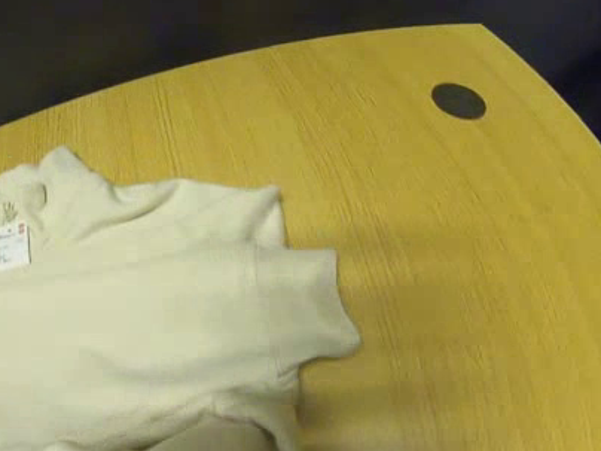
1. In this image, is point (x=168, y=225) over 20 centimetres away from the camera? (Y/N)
Y
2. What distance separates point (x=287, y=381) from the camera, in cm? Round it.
30
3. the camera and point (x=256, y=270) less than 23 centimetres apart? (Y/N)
N
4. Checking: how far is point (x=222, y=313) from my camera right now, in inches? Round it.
13
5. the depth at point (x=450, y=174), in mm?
434
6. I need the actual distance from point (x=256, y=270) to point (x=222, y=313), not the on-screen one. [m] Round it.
0.04
